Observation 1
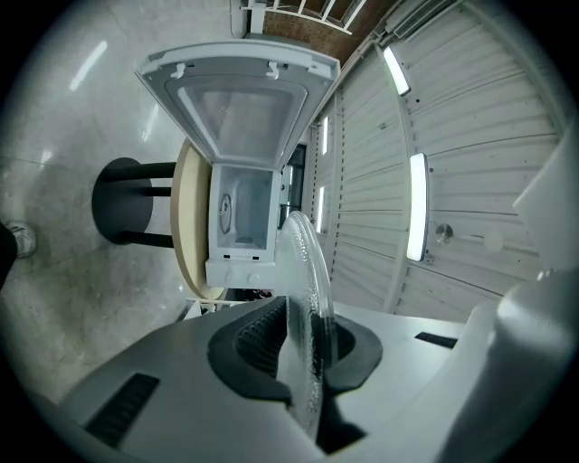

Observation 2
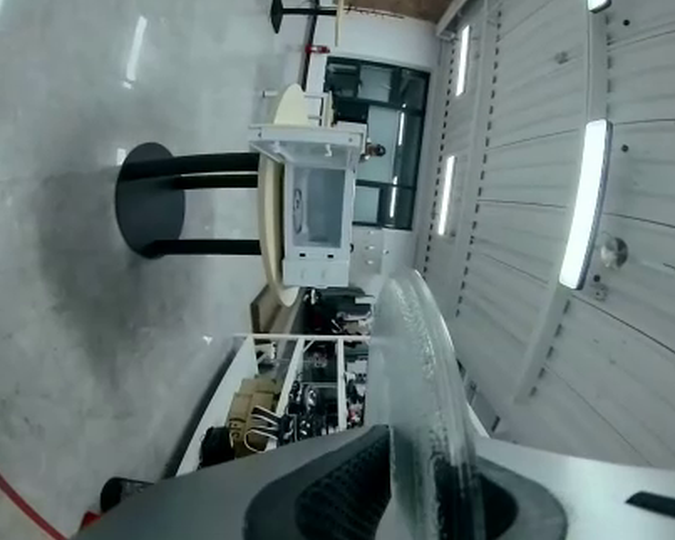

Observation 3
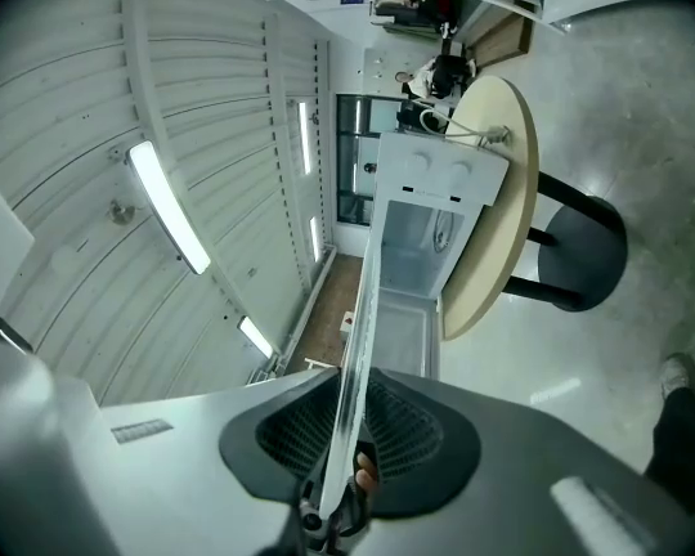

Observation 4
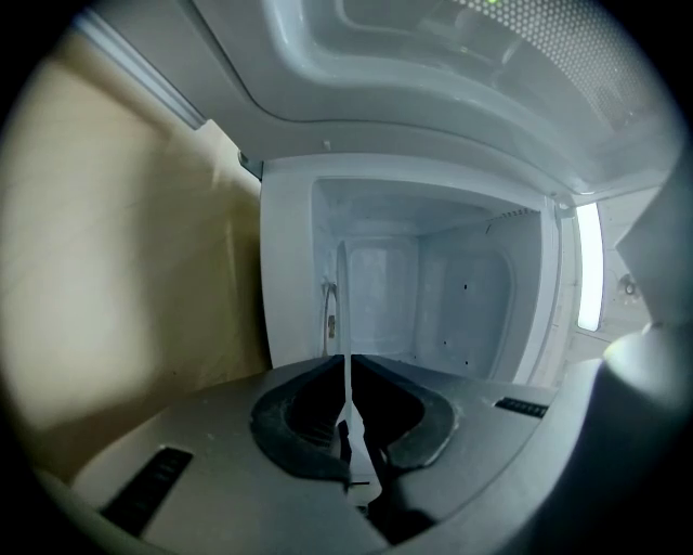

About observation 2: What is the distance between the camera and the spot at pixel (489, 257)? 2.89m
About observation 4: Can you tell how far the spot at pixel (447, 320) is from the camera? 0.22m
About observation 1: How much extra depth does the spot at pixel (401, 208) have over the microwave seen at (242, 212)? 1.22m
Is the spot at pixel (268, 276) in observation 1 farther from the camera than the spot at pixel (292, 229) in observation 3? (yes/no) no
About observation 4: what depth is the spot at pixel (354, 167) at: 0.10m
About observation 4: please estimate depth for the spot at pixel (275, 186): 0.10m
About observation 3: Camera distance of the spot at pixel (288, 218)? 3.72m
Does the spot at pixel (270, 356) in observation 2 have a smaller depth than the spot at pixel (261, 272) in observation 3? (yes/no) yes
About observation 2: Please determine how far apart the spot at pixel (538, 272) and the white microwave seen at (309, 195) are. 2.32m
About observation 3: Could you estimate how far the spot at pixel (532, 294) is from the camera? 0.61m
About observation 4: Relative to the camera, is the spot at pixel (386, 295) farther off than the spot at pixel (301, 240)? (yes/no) yes
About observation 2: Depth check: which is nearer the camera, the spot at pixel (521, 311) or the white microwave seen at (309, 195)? the white microwave seen at (309, 195)
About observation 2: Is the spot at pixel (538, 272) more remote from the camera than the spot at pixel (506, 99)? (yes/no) no
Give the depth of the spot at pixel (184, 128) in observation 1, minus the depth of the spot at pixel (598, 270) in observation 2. -1.11m
